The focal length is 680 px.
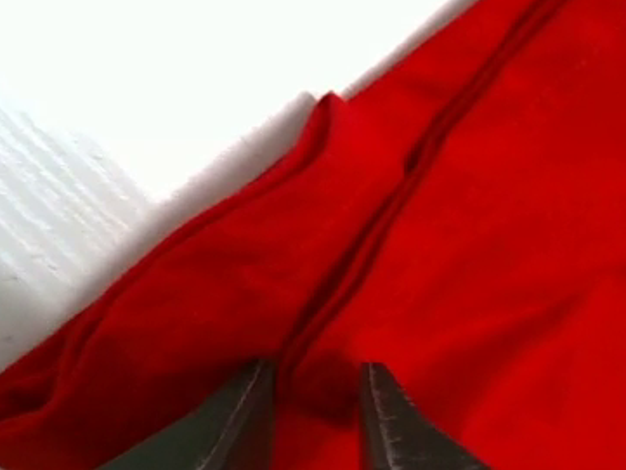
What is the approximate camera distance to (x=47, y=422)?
0.404 ft

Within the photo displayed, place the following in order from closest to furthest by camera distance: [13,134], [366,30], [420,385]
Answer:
[13,134], [366,30], [420,385]

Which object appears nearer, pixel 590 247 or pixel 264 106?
pixel 264 106

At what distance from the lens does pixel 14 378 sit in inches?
4.84

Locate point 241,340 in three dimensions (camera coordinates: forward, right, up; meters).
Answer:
(0.141, -0.015, -0.022)

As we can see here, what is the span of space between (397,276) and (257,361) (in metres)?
0.038

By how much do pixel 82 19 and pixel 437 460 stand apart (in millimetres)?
90

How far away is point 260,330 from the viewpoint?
14.3cm

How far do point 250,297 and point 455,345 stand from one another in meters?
0.061

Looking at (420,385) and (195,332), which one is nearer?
(195,332)

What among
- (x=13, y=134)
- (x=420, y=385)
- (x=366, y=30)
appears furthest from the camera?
(x=420, y=385)

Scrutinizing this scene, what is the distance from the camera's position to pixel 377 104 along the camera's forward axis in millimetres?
144

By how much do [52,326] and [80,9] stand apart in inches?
2.20

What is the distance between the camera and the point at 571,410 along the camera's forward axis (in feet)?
0.653

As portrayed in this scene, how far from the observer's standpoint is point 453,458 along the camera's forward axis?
87 millimetres

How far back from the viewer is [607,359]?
20.1 cm

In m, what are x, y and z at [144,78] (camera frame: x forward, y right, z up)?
(0.124, -0.030, 0.027)

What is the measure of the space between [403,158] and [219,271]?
0.047 meters

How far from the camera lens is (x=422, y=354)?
16.7 cm

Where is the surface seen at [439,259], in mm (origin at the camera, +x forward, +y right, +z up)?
(159, 30, -6)

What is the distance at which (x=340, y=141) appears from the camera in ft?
0.441

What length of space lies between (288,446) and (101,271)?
60 millimetres

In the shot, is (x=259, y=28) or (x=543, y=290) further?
(x=543, y=290)
